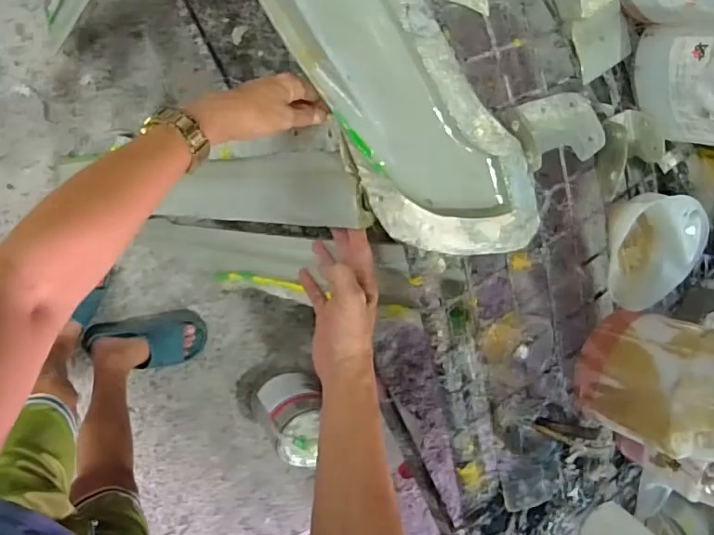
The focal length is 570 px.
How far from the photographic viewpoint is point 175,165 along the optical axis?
0.41 metres

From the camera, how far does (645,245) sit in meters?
0.66

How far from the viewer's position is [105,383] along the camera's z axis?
101.4 cm

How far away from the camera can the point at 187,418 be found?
1.31 meters

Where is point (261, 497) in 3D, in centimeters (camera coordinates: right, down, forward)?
(-23.2, 63.4, 145.5)

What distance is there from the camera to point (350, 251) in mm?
575

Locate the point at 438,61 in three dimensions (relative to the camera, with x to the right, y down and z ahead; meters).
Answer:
(0.075, -0.174, 0.468)

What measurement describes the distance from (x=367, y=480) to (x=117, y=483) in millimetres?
548

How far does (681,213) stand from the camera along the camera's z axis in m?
0.60

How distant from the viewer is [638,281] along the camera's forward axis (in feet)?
2.14

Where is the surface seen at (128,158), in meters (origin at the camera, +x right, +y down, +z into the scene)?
(-0.159, -0.075, 0.371)

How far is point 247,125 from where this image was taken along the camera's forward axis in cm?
46.2

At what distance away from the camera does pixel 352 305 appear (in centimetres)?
50.8

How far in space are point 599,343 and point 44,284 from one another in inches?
24.31
